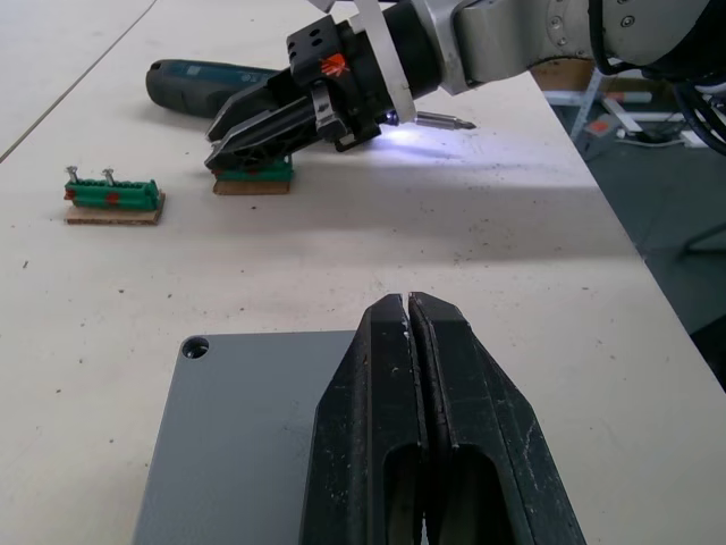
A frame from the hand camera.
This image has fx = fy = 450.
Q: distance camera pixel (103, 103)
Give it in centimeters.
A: About 32.7 centimeters.
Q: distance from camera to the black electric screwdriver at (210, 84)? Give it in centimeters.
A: Looks like 29.7 centimeters.
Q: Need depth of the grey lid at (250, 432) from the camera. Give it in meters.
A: That's 0.111 meters.
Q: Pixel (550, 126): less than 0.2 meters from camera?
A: no
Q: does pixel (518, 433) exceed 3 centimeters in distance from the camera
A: yes
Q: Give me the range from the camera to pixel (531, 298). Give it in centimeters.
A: About 22.0 centimeters from the camera.
